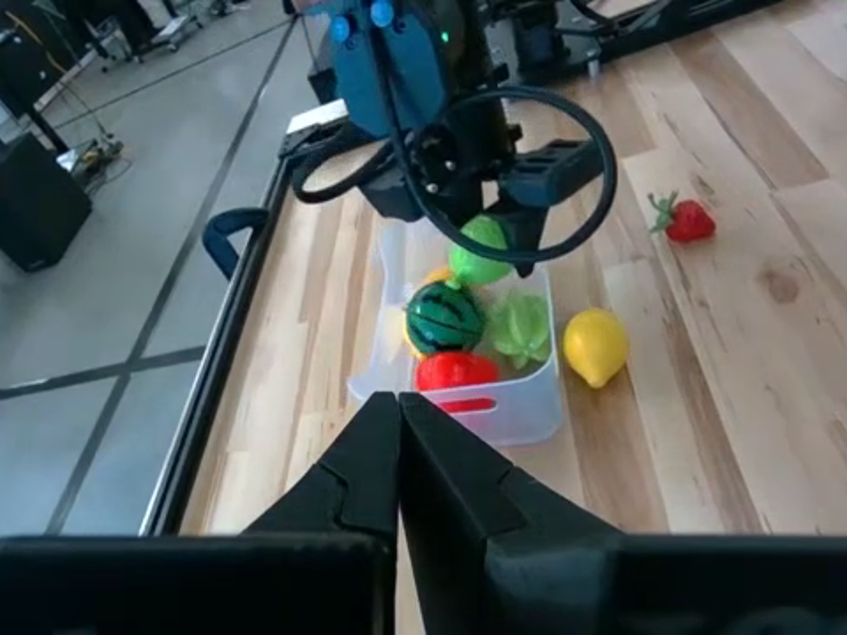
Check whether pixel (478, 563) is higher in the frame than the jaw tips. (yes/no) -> no
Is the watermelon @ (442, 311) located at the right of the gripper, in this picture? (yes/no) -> yes
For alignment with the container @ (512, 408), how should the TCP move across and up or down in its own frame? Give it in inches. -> right 3.6; down 4.8
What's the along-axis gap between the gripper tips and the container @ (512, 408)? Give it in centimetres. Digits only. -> 22.9
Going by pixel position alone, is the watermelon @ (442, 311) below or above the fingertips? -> above
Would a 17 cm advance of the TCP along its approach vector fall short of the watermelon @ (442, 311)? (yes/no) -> yes
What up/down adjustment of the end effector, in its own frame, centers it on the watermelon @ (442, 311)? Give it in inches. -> down 3.1
